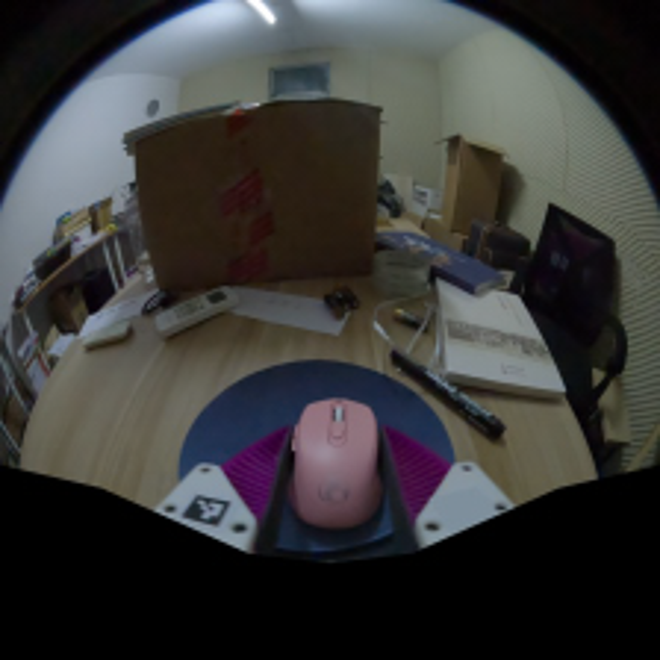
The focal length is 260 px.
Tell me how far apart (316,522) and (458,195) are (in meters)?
2.079

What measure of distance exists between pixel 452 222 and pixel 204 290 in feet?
6.259

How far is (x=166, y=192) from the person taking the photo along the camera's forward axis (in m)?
0.313

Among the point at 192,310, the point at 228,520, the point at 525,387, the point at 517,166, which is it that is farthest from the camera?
the point at 517,166

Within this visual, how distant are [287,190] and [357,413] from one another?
33.7cm

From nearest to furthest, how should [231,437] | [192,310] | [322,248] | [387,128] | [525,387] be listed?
[231,437] < [525,387] < [192,310] < [322,248] < [387,128]

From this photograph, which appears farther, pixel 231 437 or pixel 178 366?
pixel 178 366

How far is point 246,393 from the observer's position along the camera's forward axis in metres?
0.238

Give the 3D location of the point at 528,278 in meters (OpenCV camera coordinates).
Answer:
(0.904, -0.232, 0.894)

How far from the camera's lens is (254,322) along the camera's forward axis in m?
0.343

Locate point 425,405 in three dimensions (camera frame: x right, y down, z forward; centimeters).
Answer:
(9.0, 7.2, 22.5)

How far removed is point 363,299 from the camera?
15.43 inches

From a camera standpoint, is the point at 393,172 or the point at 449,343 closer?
the point at 449,343

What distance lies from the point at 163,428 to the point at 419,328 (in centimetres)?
32.3

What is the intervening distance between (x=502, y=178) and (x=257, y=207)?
2.237 metres

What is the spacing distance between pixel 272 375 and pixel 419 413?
0.492 feet

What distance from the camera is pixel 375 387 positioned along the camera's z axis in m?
0.245

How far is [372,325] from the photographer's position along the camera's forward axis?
0.336 meters

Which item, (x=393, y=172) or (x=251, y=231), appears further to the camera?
(x=393, y=172)

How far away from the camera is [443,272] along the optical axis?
418mm

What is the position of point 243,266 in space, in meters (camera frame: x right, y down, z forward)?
(-0.150, -0.108, 0.418)

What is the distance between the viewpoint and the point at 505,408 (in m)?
0.216

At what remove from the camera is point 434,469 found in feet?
0.345
